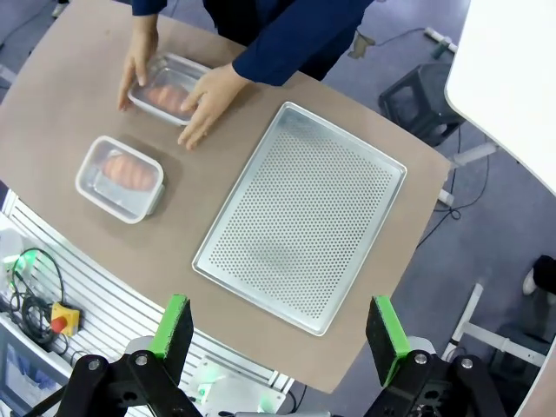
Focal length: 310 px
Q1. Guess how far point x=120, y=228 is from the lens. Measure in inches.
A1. It's about 24.7 in away.

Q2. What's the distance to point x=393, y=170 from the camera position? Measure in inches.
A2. About 25.7 in from the camera.

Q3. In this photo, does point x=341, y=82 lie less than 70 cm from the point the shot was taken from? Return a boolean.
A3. false

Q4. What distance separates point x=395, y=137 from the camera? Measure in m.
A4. Point x=395, y=137 sits about 0.659 m away.

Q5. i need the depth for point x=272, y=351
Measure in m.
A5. Looks like 0.621 m.

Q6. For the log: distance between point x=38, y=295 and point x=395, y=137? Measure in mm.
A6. Looks like 1087 mm.

